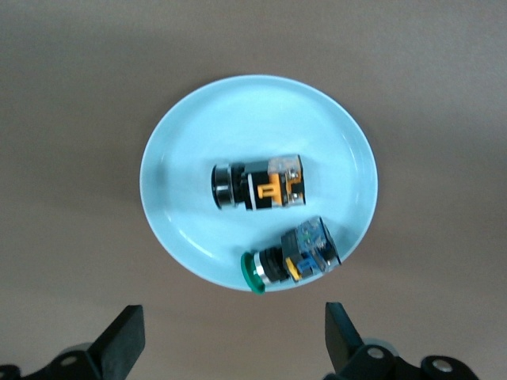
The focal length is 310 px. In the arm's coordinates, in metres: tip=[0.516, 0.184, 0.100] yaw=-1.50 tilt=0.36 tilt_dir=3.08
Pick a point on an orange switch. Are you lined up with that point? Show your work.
Orange switch: pixel (261, 188)
Spot straight below the gripper: (249, 208)
Offset right in the picture ≈ 0.011 m
Offset up in the picture ≈ 0.034 m
Picture right, in the arm's axes = (cos(yaw), sin(yaw)) = (cos(-1.50), sin(-1.50)) = (0.071, -0.997)
Picture up, in the arm's axes = (-sin(yaw), cos(yaw)) = (0.997, 0.071)
Move = offset right × picture right + offset up × picture up = 0.011 × (0.071, -0.997) + 0.034 × (0.997, 0.071) = (0.035, -0.009) m
Target = tip + move = (0.516, 0.184) + (0.035, -0.009) = (0.551, 0.175) m
Distance to move = √(0.035² + (-0.009)²) = 0.036 m
Lined up (within 0.02 m)? 0.036 ≥ 0.02, so no
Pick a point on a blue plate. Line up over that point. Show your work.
Blue plate: pixel (189, 134)
Spot straight below the gripper: (249, 208)
Offset right in the picture ≈ -0.045 m
Offset up in the picture ≈ 0.065 m
Picture right, in the arm's axes = (cos(yaw), sin(yaw)) = (cos(-1.50), sin(-1.50)) = (0.071, -0.997)
Picture up, in the arm's axes = (-sin(yaw), cos(yaw)) = (0.997, 0.071)
Move = offset right × picture right + offset up × picture up = -0.045 × (0.071, -0.997) + 0.065 × (0.997, 0.071) = (0.062, 0.049) m
Target = tip + move = (0.516, 0.184) + (0.062, 0.049) = (0.578, 0.233) m
Distance to move = √(0.062² + 0.049²) = 0.079 m
Lined up to begin with (within 0.02 m)? 0.079 ≥ 0.02, so no
